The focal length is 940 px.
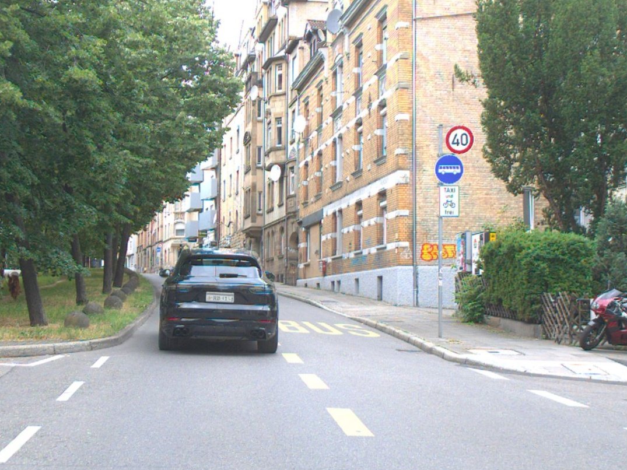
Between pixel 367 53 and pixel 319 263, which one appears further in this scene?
pixel 319 263

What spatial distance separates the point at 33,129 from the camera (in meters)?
18.4

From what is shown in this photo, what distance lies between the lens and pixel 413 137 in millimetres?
34041

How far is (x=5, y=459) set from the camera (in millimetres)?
6804

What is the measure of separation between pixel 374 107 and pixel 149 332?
2024 centimetres

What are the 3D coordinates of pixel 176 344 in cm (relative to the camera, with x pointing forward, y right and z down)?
(1493, -219, 168)

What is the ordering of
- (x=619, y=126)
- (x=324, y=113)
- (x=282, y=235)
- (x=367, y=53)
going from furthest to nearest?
(x=282, y=235), (x=324, y=113), (x=367, y=53), (x=619, y=126)

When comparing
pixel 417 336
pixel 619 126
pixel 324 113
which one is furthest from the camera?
pixel 324 113

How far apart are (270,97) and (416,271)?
2702 centimetres

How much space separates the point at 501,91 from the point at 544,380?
1074 centimetres

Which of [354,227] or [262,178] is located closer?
[354,227]

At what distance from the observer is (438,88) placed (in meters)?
34.3

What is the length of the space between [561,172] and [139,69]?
34.5ft

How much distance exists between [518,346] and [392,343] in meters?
2.70

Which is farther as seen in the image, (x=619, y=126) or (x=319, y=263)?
(x=319, y=263)

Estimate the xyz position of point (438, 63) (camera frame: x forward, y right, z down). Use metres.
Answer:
(34.37, 4.44, -5.85)

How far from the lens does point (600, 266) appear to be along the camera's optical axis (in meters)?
21.2

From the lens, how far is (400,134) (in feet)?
111

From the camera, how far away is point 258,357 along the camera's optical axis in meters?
14.9

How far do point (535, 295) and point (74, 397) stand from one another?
12.4 metres

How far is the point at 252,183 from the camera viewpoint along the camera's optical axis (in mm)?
65864

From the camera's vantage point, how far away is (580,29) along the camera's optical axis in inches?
837

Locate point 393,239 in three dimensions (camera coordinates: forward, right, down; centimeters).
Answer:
(3458, 291, 17)
